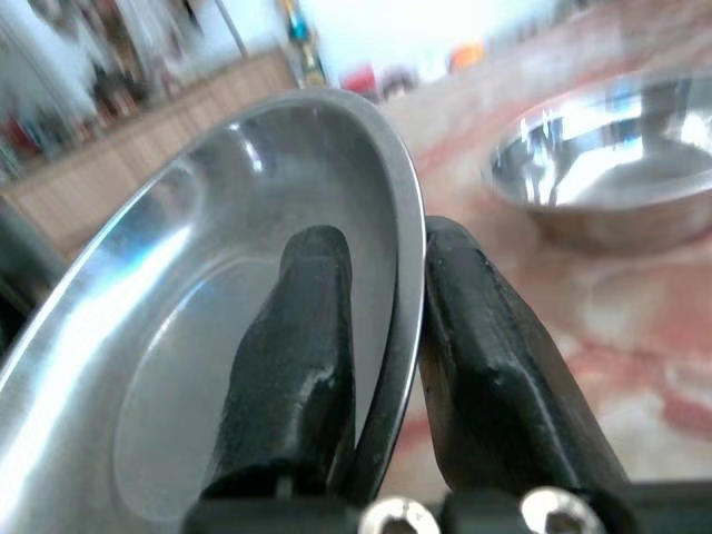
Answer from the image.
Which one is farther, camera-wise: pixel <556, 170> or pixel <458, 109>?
pixel <458, 109>
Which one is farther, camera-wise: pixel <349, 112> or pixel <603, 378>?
pixel <603, 378>
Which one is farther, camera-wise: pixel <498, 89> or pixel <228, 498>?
pixel <498, 89>
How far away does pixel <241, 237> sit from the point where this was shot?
about 0.19 m
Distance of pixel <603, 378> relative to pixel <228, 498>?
about 0.17 m
